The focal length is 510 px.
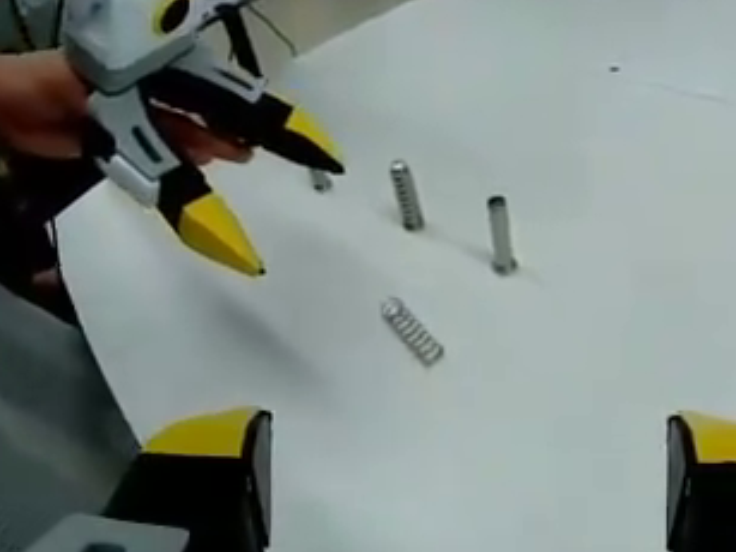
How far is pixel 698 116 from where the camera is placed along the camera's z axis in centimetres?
38.9

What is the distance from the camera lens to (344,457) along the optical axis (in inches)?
10.63

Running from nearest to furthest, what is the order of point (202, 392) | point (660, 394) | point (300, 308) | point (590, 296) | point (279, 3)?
1. point (660, 394)
2. point (590, 296)
3. point (202, 392)
4. point (300, 308)
5. point (279, 3)

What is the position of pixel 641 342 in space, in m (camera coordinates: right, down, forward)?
(0.155, 0.043, 0.261)

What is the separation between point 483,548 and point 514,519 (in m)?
0.021

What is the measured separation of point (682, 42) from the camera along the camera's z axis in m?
0.505

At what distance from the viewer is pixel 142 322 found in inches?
15.58

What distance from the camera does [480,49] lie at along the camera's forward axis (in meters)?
0.607

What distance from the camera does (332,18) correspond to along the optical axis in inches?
140.70

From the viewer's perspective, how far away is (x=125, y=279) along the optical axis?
447 mm

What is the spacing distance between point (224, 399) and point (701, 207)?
0.363 metres

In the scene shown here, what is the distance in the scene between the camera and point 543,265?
325 millimetres

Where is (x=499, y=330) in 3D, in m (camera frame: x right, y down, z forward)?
(0.079, 0.034, 0.300)

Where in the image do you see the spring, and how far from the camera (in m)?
(413, 330), 0.315 m

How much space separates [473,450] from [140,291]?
0.320 metres

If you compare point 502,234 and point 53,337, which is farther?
point 53,337

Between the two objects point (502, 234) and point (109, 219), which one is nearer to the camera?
point (502, 234)

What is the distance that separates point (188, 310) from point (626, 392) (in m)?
0.319
